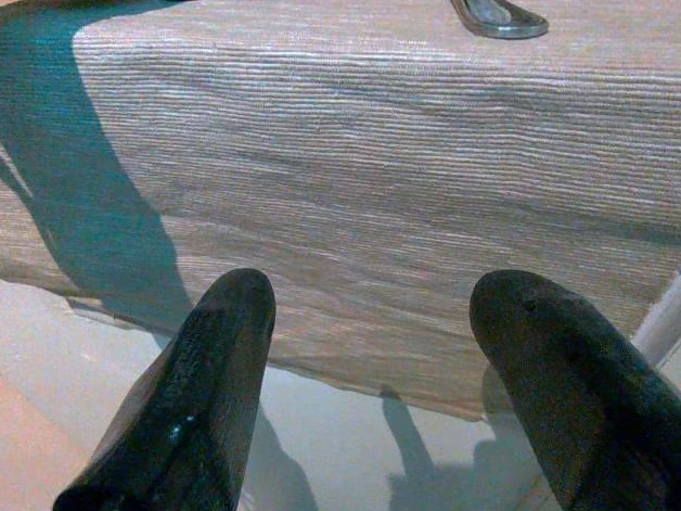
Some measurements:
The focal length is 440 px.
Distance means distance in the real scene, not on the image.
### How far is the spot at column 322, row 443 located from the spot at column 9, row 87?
27.7 cm

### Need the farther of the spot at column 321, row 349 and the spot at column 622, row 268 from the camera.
the spot at column 321, row 349

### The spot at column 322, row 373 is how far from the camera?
23.7 cm

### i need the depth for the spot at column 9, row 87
15.6 cm

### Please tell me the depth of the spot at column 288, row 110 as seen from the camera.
12.6 cm

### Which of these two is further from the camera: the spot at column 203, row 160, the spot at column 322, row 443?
the spot at column 322, row 443

